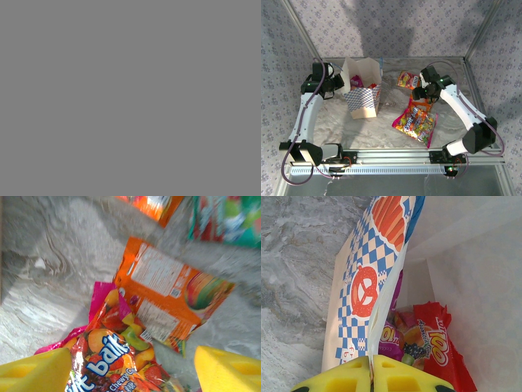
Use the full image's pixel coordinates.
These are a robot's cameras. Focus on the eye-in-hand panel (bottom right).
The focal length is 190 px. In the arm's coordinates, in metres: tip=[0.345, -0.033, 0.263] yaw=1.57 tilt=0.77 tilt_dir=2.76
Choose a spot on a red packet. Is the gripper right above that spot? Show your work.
Red packet: at (445, 347)
Where the gripper would land: (320, 350)
Error right in the picture ≈ 0.149 m
Error up in the picture ≈ 0.006 m
Picture right, in the arm's axes = (cos(yaw), sin(yaw)) = (cos(1.57), sin(1.57)) = (0.001, 1.000)
Picture up, in the arm's axes = (-sin(yaw), cos(yaw)) = (-1.000, 0.001)
Move = error right × picture right + error up × picture up = 0.149 × (0.001, 1.000) + 0.006 × (-1.000, 0.001) = (-0.006, 0.149) m
New position = tip + move = (0.345, -0.033) + (-0.006, 0.149) = (0.339, 0.116) m
Length of the move = √((-0.006)² + 0.149²) = 0.149 m
Lined up (within 0.02 m)? 0.149 ≥ 0.02, so no
